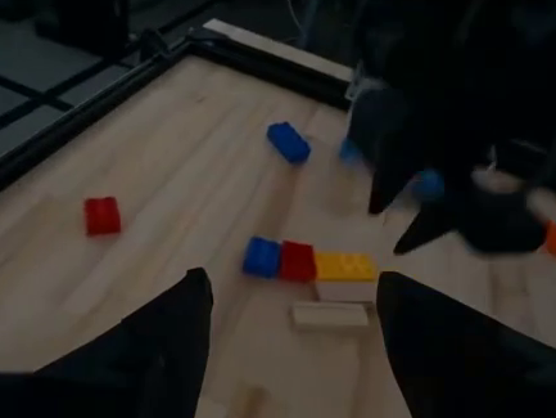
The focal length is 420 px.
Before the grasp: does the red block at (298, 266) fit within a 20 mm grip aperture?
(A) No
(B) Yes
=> A
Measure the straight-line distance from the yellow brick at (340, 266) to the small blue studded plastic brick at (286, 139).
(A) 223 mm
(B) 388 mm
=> A
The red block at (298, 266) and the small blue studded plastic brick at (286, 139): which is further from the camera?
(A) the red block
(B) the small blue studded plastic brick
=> B
